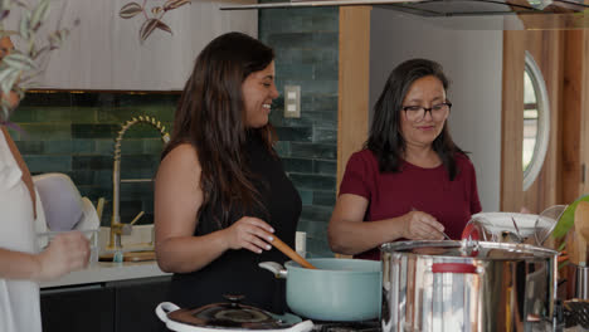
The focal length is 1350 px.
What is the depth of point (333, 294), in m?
2.824
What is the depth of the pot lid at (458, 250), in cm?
274.7
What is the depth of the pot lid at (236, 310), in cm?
275.2
